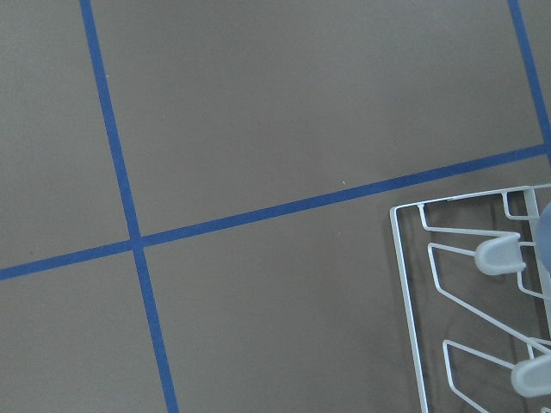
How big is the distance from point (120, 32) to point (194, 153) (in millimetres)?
136

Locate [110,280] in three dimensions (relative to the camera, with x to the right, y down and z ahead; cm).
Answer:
(-15.3, 6.7, 37.2)

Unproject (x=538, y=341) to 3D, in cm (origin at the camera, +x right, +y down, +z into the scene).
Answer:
(24.2, 12.2, 36.6)

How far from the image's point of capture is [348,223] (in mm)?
374

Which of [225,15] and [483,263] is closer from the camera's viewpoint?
[483,263]

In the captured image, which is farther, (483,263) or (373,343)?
(373,343)

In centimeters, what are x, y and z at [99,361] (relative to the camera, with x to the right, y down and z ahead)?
(-16.3, 14.2, 36.9)

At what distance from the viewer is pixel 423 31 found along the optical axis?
38.2 centimetres

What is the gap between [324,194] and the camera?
1.231ft

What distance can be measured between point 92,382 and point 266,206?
0.228m

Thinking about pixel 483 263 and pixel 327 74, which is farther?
pixel 327 74

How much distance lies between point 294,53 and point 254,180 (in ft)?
0.416

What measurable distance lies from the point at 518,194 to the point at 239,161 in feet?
0.869

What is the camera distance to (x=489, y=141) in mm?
378

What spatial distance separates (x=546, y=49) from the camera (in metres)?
0.382

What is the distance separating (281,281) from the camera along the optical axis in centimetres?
37.2

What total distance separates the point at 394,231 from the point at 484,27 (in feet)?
0.704

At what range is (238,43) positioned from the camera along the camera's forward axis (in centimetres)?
38.0

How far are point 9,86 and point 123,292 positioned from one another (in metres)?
0.223

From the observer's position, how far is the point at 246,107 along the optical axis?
37.8cm

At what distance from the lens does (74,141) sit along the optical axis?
375mm
